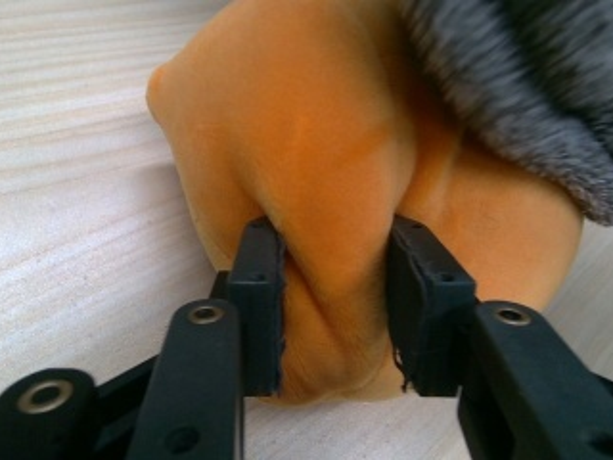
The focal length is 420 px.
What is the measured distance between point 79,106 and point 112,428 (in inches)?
5.47

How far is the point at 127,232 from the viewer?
142mm

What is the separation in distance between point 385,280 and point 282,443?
67mm

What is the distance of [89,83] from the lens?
0.168 m

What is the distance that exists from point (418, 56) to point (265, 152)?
0.039 meters

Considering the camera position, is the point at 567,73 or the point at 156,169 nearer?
the point at 567,73

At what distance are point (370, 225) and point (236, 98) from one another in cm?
4.2

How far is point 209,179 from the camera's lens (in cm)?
10.2

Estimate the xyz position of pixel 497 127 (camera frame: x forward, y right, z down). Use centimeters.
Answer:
(10.0, 4.6, -2.5)

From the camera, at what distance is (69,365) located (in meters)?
0.115

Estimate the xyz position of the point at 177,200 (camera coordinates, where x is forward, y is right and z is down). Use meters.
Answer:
(0.155, -0.049, -0.011)

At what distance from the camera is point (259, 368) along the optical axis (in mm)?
78

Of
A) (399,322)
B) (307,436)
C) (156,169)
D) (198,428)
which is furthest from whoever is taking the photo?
(156,169)

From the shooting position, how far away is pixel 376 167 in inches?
3.48

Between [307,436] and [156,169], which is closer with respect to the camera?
[307,436]

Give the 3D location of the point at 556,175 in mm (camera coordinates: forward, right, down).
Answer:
(103, 62, -13)

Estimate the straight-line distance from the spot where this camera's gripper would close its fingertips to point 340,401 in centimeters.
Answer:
5.6

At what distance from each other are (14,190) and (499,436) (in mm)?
151

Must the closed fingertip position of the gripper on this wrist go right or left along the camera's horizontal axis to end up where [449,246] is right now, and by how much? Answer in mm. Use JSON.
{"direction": "right", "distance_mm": 27}

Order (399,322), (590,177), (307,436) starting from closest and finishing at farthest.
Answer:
1. (399,322)
2. (590,177)
3. (307,436)

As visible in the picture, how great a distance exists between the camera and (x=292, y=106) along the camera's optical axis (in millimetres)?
90

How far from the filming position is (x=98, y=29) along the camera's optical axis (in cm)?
18.6

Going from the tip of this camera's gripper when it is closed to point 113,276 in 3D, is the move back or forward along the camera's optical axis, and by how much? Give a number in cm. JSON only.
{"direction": "forward", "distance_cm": 1.9}

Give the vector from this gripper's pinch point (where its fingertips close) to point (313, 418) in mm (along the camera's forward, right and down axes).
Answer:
(19, -5, 53)

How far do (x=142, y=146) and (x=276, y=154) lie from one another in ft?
0.306

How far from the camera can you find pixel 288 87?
0.090 metres

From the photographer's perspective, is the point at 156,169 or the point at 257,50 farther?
the point at 156,169
